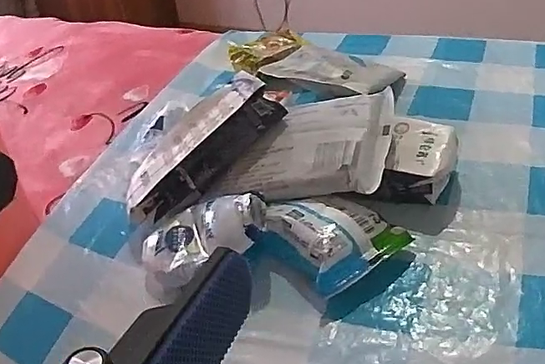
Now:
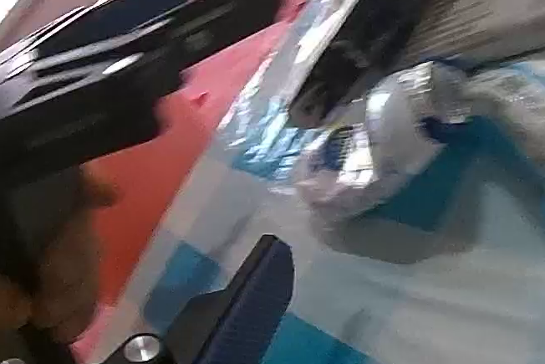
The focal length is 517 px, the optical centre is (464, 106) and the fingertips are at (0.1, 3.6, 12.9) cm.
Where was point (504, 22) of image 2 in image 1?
[292, 177]
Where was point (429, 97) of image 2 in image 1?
[249, 214]
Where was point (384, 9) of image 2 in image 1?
[212, 153]
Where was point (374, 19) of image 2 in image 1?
[204, 159]
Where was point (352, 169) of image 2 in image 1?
[189, 252]
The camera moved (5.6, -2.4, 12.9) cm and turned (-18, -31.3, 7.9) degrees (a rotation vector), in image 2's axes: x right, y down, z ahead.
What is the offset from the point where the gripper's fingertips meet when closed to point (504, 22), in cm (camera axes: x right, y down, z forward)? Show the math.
In image 1: (292, 177)
Lens distortion: too large to triangulate
Estimated depth ~ 19.2 cm
Right of the camera = (x - centre x) * depth / focal length = (504 - 464) * 19.2 / 517 = 1.5 cm
Down from the camera = (y - centre y) * depth / focal length = (22 - 106) * 19.2 / 517 = -3.1 cm
From the fingertips = (right, down, depth) - fingertips = (1.5, -3.1, 19.2) - (0.1, 3.6, 12.9) = (1.4, -6.7, 6.3) cm
Is that point where the fingertips would close? no
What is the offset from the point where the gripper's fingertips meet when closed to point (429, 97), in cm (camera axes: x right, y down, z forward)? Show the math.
In image 1: (249, 214)
Lens distortion: too large to triangulate
Estimated depth ~ 18.9 cm
Right of the camera = (x - centre x) * depth / focal length = (429 - 464) * 18.9 / 517 = -1.3 cm
Down from the camera = (y - centre y) * depth / focal length = (97 - 106) * 18.9 / 517 = -0.3 cm
From the fingertips = (right, down, depth) - fingertips = (-1.3, -0.3, 18.9) - (0.1, 3.6, 12.9) = (-1.4, -3.9, 6.0) cm
Is that point where the fingertips would close? no
